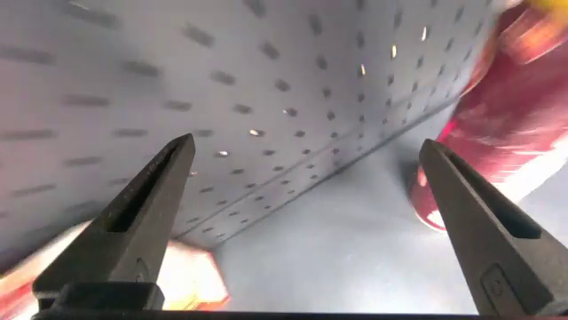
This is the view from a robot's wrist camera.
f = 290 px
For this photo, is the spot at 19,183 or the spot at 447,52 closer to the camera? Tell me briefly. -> It's the spot at 19,183.
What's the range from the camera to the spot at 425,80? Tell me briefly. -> Close to 23.4 cm.
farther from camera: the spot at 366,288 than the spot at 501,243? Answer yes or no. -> Yes.
